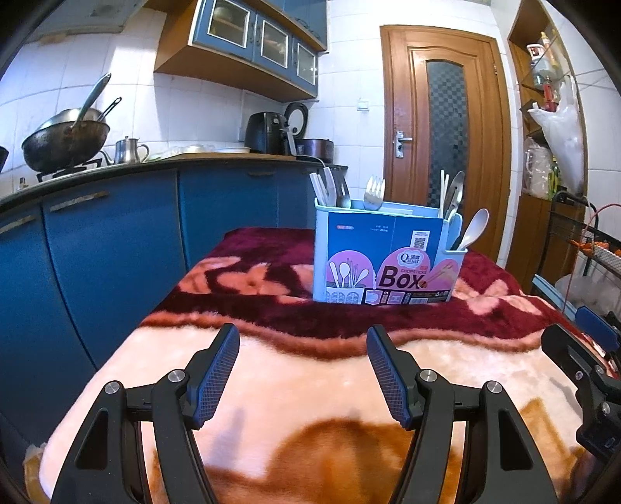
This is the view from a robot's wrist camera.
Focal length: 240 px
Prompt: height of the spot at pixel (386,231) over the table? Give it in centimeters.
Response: It's 8.6 cm up.

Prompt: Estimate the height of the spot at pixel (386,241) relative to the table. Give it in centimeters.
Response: It's 7.6 cm up.

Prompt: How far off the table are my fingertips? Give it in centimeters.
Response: The drop is 6.0 cm.

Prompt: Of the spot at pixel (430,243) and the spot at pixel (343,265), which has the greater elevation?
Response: The spot at pixel (430,243) is higher.

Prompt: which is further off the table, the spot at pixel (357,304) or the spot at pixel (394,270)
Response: The spot at pixel (394,270) is higher.

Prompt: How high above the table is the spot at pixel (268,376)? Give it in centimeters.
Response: It's 0.0 cm up.

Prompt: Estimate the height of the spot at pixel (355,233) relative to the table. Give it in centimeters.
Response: Its height is 8.1 cm.

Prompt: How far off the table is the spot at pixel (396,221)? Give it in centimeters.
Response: Its height is 9.7 cm.

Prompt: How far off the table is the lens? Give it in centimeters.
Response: The camera is at 14.3 cm.

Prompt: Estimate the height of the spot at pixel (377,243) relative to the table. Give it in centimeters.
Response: It's 7.2 cm up.

